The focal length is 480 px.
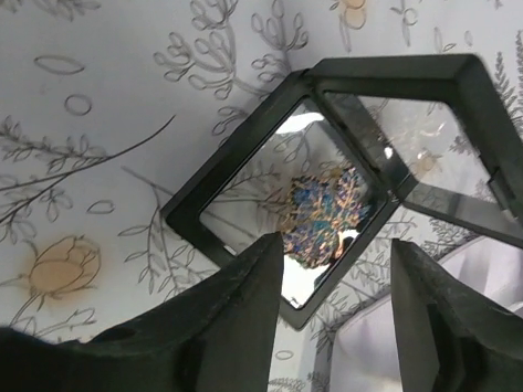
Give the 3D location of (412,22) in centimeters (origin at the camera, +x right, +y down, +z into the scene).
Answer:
(6.2, -7.1, 18.6)

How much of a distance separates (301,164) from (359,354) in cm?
8.3

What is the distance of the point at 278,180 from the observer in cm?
17.2

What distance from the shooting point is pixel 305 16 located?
6.50 inches

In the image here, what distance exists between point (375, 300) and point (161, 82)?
5.05 inches

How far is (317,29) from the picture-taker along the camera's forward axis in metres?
0.168

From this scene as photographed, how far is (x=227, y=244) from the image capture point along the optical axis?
0.169m

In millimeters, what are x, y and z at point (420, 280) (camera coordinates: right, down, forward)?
(35, 18, 99)

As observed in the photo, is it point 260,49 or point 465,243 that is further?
point 465,243

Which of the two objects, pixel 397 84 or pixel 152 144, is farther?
pixel 152 144

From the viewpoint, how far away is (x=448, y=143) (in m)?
0.207

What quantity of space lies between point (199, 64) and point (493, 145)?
0.305 ft

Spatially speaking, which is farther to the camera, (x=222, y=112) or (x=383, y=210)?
(x=383, y=210)

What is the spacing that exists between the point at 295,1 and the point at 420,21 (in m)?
0.059

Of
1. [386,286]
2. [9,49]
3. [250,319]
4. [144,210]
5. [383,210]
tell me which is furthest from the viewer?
[386,286]

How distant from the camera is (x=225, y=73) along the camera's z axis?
158 mm

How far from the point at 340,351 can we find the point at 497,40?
159 millimetres

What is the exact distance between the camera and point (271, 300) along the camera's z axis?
0.125 meters

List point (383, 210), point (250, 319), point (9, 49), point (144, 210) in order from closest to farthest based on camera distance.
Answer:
1. point (250, 319)
2. point (9, 49)
3. point (144, 210)
4. point (383, 210)

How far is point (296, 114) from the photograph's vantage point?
6.50 inches

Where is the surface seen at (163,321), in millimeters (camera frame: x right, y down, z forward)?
(-16, 22, 85)

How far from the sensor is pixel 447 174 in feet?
0.697

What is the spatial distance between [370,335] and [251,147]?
0.099m
